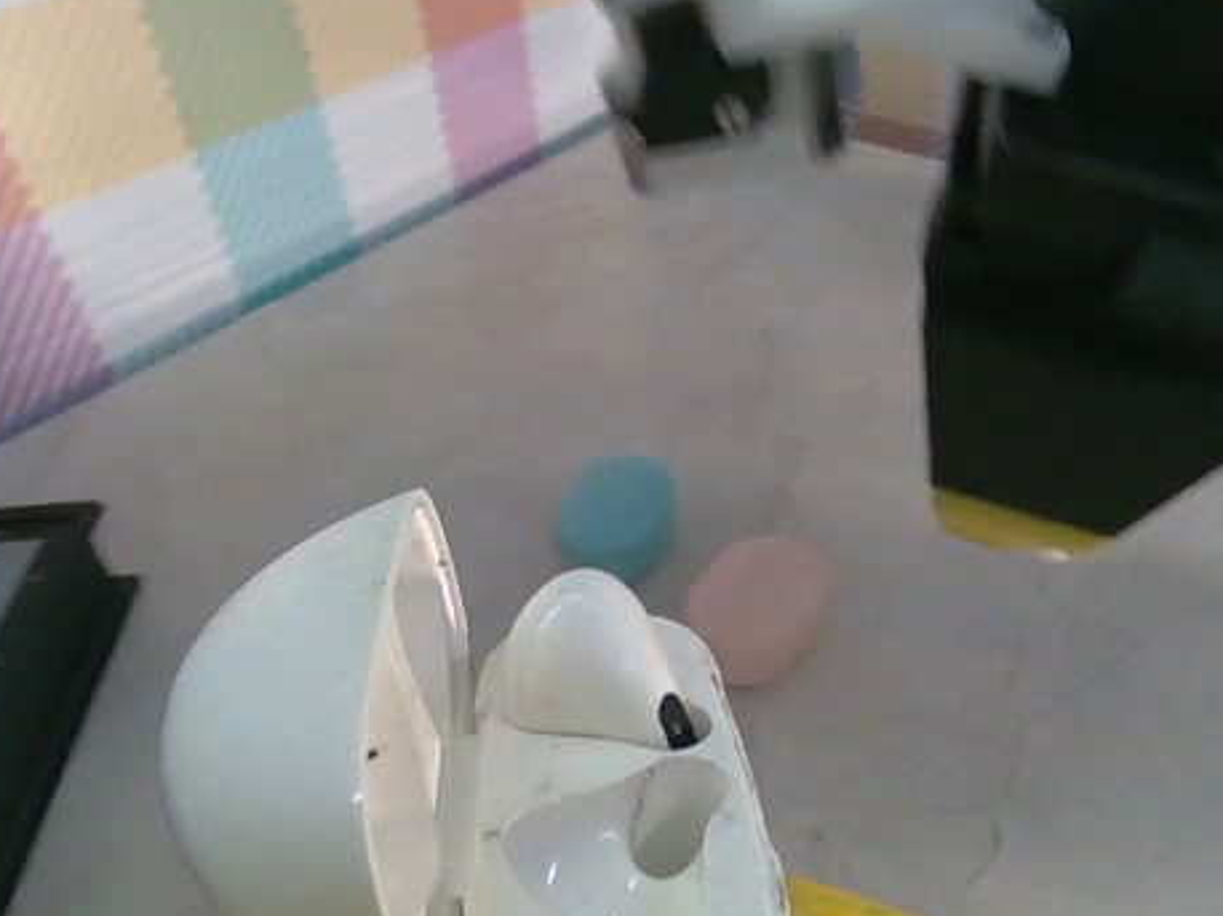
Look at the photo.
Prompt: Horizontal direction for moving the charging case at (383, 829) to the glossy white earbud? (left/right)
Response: Right.

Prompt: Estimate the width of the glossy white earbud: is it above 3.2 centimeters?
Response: Nope.

